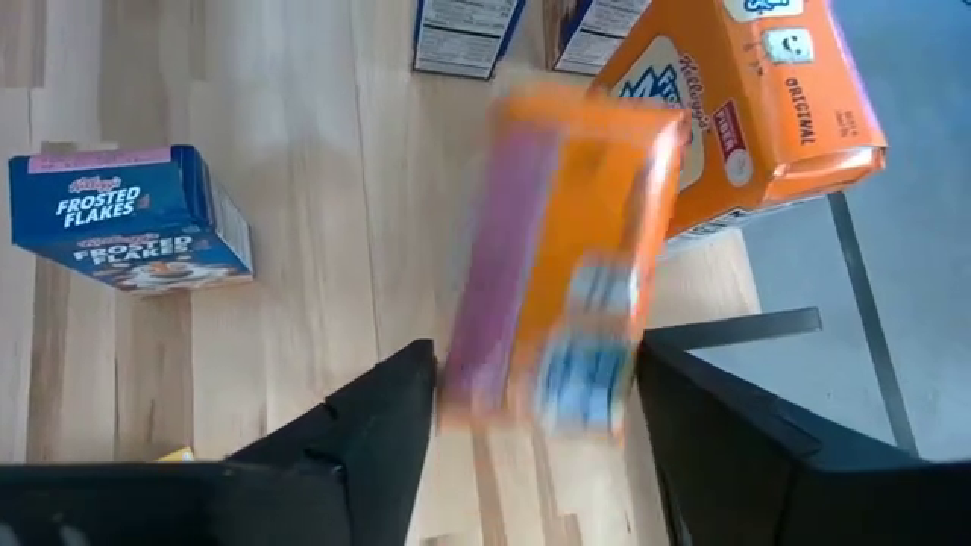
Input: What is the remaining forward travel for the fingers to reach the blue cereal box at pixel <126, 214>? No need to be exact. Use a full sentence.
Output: The approach depth from the fingertips to the blue cereal box at pixel <126, 214> is about 11 cm.
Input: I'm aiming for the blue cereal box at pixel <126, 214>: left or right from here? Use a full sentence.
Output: Horizontally, the blue cereal box at pixel <126, 214> is offset from the gripper to the left.
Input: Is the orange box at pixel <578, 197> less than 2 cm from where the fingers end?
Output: No.
